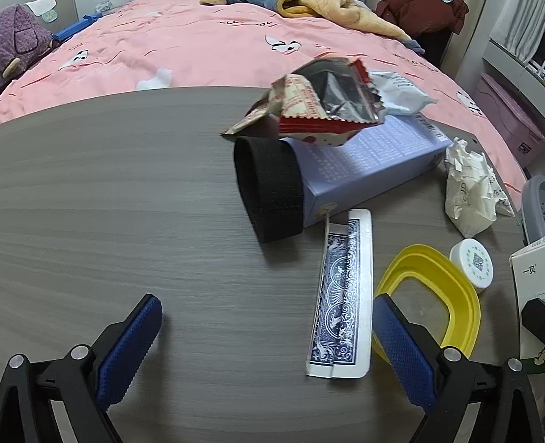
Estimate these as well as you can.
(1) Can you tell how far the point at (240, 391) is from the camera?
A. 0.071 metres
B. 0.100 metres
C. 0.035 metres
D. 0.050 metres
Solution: B
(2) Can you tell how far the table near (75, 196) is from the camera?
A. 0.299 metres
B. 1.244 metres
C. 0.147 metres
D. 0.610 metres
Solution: C
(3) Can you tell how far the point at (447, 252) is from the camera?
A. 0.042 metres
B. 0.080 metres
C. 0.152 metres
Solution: C
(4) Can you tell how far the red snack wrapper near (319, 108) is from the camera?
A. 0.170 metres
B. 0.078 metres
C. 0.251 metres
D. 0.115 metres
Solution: D
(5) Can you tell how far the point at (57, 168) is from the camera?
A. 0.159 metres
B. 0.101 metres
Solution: A
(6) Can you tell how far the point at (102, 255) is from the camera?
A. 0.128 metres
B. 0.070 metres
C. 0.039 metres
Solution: A
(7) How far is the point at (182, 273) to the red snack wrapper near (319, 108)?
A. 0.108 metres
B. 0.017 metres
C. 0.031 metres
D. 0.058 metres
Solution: A
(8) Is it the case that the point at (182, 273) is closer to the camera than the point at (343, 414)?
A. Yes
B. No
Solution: B
